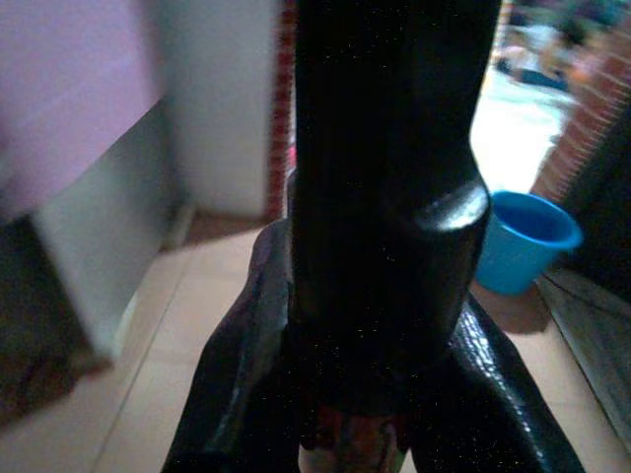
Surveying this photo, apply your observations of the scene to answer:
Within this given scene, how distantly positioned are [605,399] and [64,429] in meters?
1.241

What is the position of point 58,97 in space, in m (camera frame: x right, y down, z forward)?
(-0.398, -0.209, 0.614)

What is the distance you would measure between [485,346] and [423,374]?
0.038 feet

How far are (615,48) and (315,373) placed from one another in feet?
4.645

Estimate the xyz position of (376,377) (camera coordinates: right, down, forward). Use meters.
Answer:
(0.008, 0.021, 0.058)

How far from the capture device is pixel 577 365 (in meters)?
1.077

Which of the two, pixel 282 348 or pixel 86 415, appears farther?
pixel 86 415

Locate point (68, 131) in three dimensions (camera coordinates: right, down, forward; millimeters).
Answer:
(-402, -164, 643)

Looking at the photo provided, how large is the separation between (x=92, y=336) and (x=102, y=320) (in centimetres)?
3.8

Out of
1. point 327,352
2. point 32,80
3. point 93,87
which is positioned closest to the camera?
point 327,352

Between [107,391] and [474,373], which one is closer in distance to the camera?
[474,373]

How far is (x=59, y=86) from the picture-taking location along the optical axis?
615 millimetres

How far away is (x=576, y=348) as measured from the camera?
3.667 ft

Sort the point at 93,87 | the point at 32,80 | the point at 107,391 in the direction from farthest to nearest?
the point at 107,391 > the point at 93,87 > the point at 32,80

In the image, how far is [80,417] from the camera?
2.752ft

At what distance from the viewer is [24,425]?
82.3cm

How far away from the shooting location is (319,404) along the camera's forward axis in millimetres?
64

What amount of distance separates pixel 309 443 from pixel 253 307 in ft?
0.091

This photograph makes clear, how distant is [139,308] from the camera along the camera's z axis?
1.039 meters

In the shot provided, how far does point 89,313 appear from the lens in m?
0.801

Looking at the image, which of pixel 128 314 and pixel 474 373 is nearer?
pixel 474 373

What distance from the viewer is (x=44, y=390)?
86.5 centimetres

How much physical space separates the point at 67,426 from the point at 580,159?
1.467m
